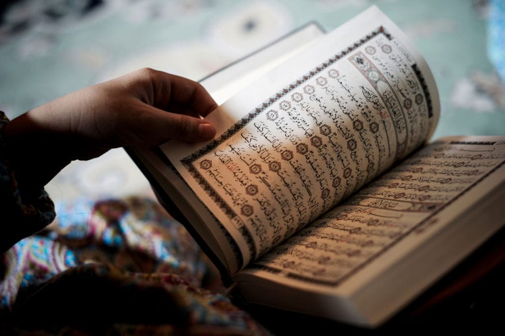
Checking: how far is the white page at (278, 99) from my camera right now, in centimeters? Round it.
39 centimeters
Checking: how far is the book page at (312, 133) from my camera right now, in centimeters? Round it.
38 centimeters
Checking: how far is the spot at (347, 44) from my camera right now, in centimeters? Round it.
41 centimeters
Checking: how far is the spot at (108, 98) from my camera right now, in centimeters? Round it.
37 centimeters
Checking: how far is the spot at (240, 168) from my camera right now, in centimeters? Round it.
37 centimeters
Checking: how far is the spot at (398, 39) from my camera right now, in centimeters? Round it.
41 centimeters
